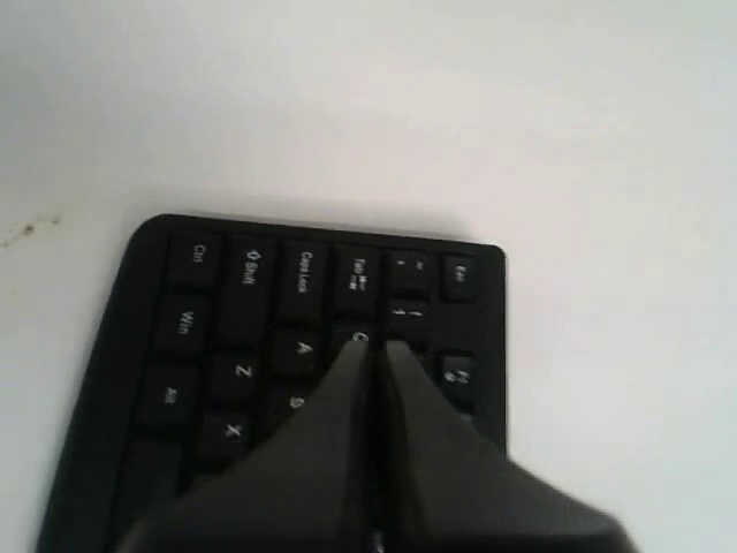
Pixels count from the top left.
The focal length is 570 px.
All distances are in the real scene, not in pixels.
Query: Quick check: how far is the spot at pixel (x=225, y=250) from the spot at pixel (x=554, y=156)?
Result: ~15.5 centimetres
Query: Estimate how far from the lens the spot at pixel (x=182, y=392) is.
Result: ~18.5 centimetres
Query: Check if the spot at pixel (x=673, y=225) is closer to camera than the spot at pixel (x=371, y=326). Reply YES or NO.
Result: NO
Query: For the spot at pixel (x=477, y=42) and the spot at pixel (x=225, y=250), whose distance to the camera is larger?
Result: the spot at pixel (x=477, y=42)
